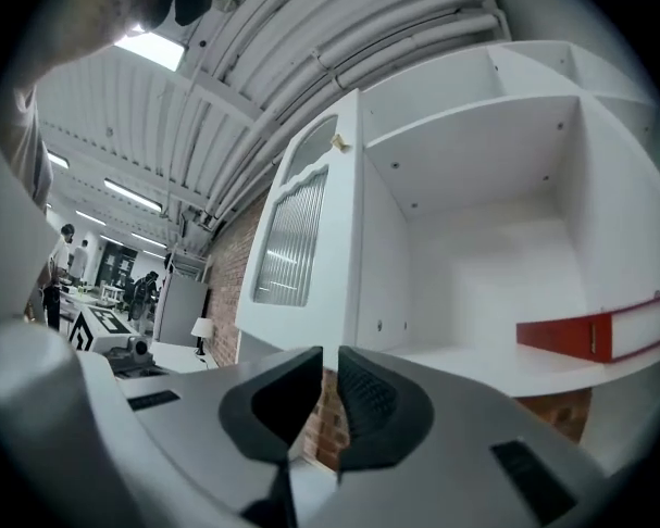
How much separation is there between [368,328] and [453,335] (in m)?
0.242

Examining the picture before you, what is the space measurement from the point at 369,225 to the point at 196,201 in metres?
3.237

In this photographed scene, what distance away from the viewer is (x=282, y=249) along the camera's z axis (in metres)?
0.299

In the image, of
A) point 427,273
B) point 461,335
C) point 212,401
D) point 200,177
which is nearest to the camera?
point 212,401

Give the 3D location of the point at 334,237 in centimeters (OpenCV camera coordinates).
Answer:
(0.5, -3.3, 20.1)

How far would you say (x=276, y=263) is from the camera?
29.7 cm

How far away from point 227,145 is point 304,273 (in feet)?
7.051

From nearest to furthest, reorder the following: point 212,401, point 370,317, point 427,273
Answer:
point 212,401 → point 370,317 → point 427,273

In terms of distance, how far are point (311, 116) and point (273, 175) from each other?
78.0 centimetres

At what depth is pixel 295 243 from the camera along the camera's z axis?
274 millimetres

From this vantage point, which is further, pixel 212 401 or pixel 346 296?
pixel 346 296

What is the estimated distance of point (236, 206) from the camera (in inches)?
87.36

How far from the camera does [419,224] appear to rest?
1.275 feet

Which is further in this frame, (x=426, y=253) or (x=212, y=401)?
(x=426, y=253)

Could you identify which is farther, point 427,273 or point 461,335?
point 427,273

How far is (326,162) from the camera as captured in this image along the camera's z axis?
278 millimetres

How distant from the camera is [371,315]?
185mm

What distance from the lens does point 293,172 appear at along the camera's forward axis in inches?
16.13

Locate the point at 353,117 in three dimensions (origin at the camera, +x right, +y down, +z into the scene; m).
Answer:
(0.052, -0.313, 0.281)

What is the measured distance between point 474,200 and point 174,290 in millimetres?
2620

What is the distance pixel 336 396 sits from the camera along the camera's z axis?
0.447 metres

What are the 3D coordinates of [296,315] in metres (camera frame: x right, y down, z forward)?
(-0.043, 0.066, 0.202)

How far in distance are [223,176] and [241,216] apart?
59.5 centimetres
